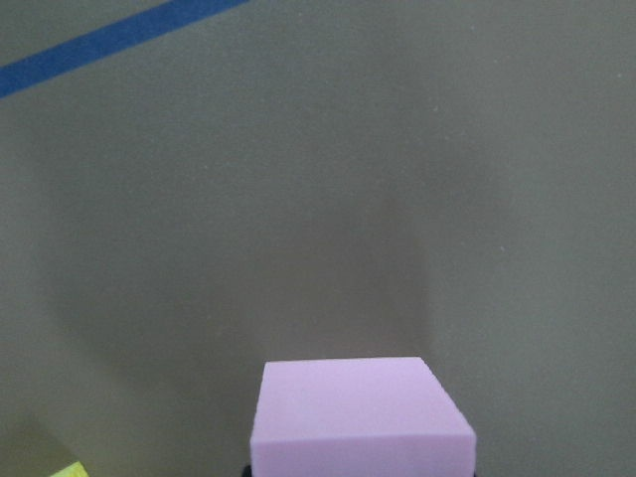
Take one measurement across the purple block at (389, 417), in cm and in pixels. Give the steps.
Physical span: about 5.6 cm
Edges: (255, 417), (463, 417)
Span in the image = 463 - 255 = 208 px
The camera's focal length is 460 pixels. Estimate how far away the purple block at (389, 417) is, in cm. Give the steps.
Distance = focal length * physical span / span in the image = 460 * 5.6 / 208 = 12.4 cm
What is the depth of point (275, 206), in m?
0.181
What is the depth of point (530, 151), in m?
0.184
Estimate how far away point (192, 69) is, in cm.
17.4
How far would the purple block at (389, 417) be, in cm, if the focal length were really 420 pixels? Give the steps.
Distance = focal length * physical span / span in the image = 420 * 5.6 / 208 = 11.3 cm
